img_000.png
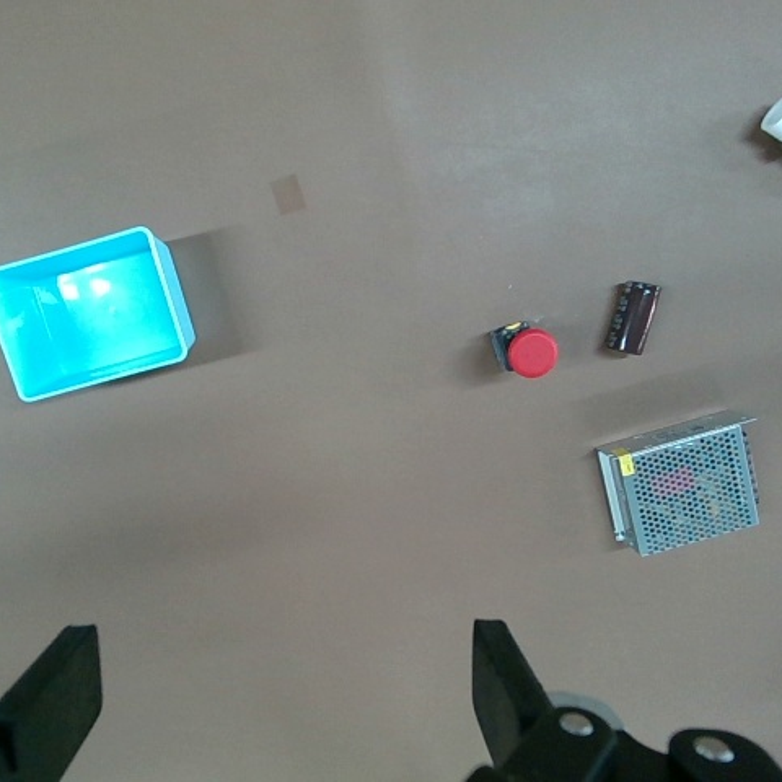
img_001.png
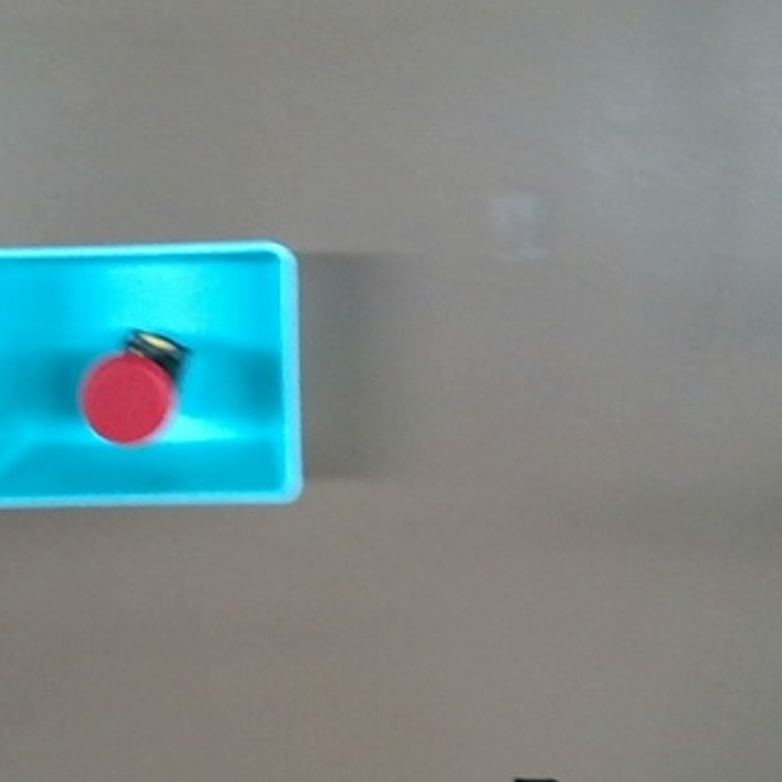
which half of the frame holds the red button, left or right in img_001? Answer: left
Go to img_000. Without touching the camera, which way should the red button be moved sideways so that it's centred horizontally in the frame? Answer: left
